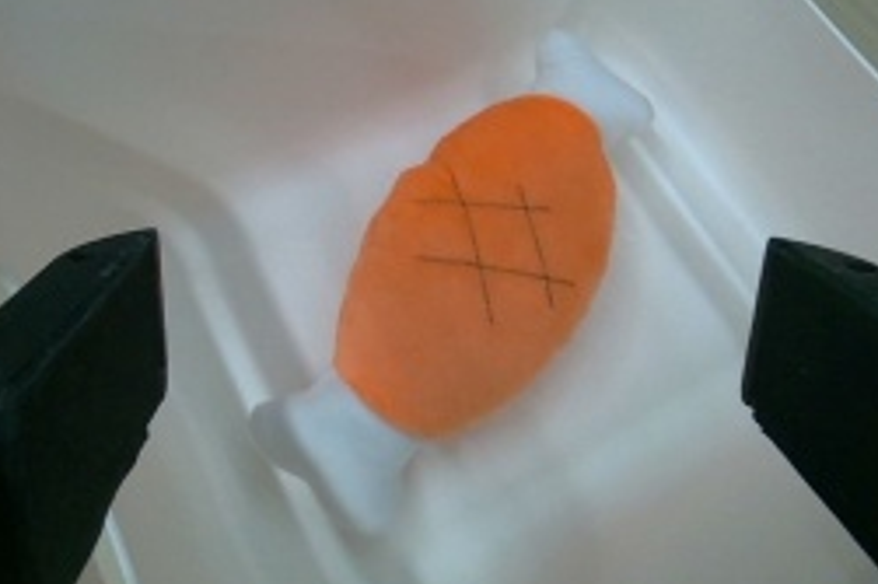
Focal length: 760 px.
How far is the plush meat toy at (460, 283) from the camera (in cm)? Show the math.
Physical size ≈ 7.2 cm
Endpoints: (379, 211), (547, 359)
Apparent size = √((547 − 379)² + (359 − 211)²) = 224 px
Depth = focal length × physical size ÷ apparent size = 760 × 7.2 ÷ 224 = 24.4 cm
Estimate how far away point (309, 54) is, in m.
0.254
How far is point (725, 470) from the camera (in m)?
0.267
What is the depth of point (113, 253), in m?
0.087
